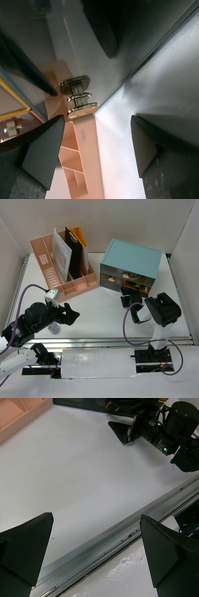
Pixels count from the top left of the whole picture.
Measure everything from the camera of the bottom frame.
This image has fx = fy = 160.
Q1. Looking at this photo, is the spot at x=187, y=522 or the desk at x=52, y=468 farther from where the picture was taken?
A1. The spot at x=187, y=522

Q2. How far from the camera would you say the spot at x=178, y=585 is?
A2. About 7.4 centimeters

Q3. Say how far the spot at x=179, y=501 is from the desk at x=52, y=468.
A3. About 42.1 centimeters

